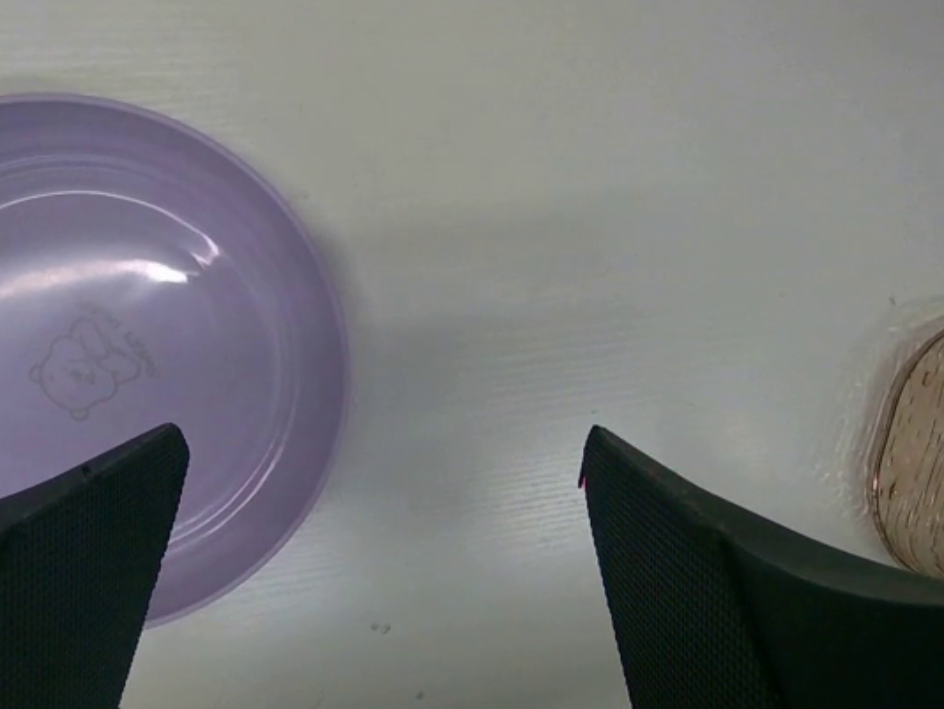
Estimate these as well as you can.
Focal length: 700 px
Q1. Direction check: does moving the tan plate seen at (921,494) to the lavender plate seen at (73,278) mean going left or right in the image?
(A) right (B) left
A1. B

Q2. Which direction on screen, down or up, brings the tan plate seen at (921,494) to the lavender plate seen at (73,278)?
(A) up (B) down
A2. A

